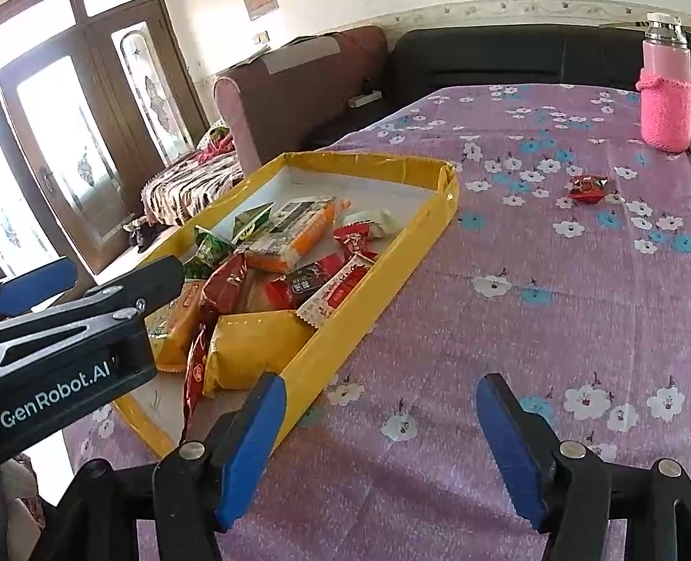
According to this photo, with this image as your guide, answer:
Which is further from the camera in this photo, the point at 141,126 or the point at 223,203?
the point at 141,126

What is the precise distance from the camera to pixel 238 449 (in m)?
0.07

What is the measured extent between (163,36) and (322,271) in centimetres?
349.2

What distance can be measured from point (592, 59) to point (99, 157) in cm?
330.9

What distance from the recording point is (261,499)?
165 millimetres

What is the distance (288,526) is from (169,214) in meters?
2.51

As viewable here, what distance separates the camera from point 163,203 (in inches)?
88.21

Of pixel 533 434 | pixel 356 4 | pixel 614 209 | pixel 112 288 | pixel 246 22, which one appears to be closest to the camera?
pixel 533 434

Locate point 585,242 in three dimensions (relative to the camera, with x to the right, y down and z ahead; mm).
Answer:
(188, -31, 241)

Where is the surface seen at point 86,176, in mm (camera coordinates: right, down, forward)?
(-2137, -841, 2332)

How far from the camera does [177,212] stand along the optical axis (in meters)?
2.16

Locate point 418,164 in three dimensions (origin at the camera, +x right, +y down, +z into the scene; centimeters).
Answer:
(6.9, -11.2, 33.0)

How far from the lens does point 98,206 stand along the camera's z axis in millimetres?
2483

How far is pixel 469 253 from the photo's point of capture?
27.2 cm

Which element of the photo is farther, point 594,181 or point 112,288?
point 594,181

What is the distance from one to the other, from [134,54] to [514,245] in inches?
135.37

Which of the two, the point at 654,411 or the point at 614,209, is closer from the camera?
the point at 654,411

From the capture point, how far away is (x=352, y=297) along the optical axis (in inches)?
8.21

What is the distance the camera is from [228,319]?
0.24 metres

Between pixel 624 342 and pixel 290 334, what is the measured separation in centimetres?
20.8

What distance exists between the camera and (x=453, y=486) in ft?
0.48

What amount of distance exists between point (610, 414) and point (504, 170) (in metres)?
0.29

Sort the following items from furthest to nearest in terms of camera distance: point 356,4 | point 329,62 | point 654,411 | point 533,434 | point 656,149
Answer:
point 356,4 → point 329,62 → point 656,149 → point 654,411 → point 533,434
